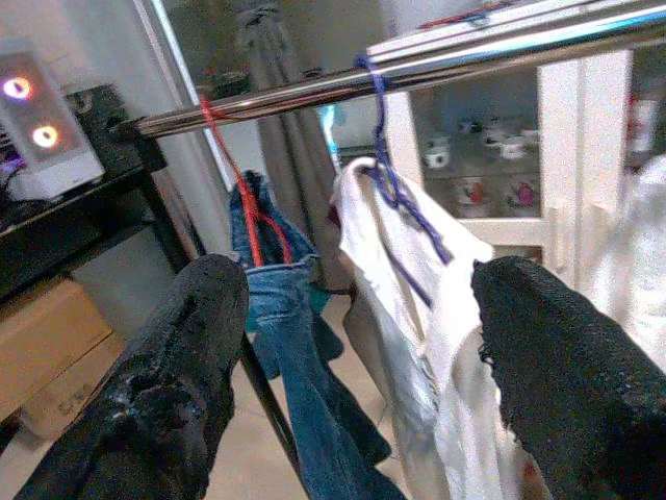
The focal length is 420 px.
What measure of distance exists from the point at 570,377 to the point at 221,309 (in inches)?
2.47

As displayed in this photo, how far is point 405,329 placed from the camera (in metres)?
0.380

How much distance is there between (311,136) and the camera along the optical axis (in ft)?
4.108

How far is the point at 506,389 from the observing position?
0.091 meters

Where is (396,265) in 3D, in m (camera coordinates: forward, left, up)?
(0.375, -0.056, -0.017)

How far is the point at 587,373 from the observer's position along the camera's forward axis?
6.3 centimetres

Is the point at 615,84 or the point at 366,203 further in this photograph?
the point at 615,84

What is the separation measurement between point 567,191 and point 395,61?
63.9 cm

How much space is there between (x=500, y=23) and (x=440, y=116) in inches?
8.95

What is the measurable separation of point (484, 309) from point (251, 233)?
1.211 feet

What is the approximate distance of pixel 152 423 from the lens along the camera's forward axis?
0.197 ft

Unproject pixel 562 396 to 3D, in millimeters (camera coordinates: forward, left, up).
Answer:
(69, -37, -25)

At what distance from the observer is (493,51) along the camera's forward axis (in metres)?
0.261

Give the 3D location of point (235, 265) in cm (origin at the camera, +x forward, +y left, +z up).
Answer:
(10.0, 2.3, -0.5)

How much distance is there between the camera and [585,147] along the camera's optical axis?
29.27 inches

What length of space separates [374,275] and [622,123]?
590mm

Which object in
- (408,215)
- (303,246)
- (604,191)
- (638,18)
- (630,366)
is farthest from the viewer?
(604,191)

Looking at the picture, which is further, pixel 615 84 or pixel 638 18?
pixel 615 84

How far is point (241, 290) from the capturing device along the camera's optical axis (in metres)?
0.098

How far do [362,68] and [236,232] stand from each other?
0.233 m

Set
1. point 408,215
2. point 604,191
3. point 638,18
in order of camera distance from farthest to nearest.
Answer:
1. point 604,191
2. point 408,215
3. point 638,18

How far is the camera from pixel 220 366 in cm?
7.7

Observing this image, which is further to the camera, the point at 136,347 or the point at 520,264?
the point at 520,264
